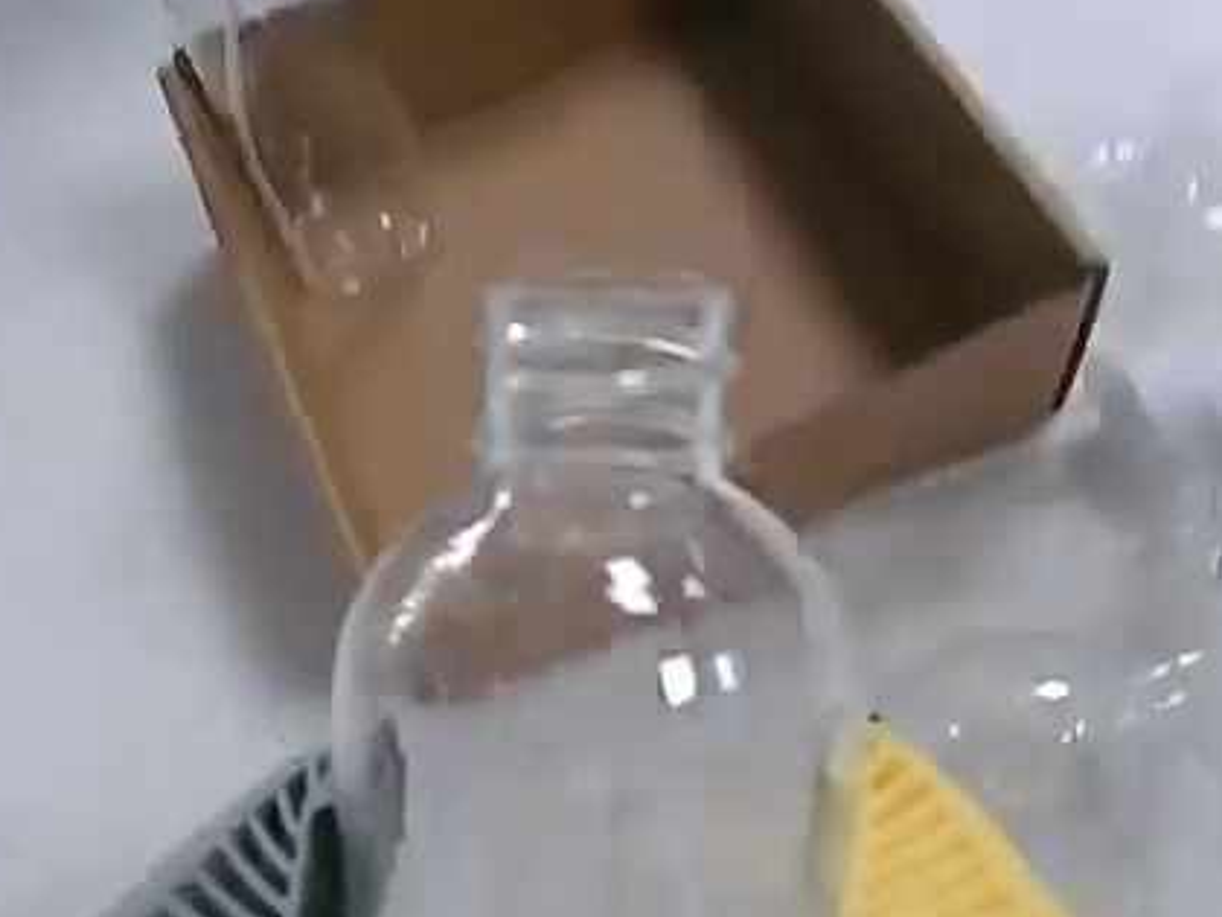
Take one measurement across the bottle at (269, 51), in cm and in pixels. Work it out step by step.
True size ~ 3.5 cm
Edges: (200, 76), (356, 21)
Size in the image = sqrt((356 - 200)**2 + (76 - 21)**2) = 165 px
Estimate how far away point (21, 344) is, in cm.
33.0
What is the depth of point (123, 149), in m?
0.35
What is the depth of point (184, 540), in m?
0.30
